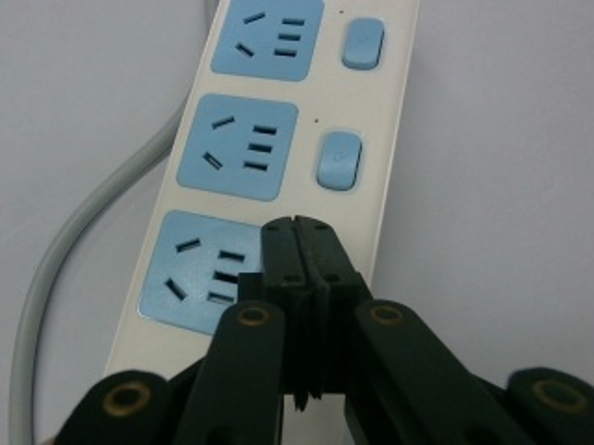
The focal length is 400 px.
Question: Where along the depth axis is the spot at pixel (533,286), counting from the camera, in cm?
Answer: 14 cm

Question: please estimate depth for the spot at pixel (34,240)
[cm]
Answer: 16 cm

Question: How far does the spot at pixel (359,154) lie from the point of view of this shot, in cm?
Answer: 12 cm

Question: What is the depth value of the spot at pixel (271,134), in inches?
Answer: 5 in

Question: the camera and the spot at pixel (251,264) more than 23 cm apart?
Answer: nope

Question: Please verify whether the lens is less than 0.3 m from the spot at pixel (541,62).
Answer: yep

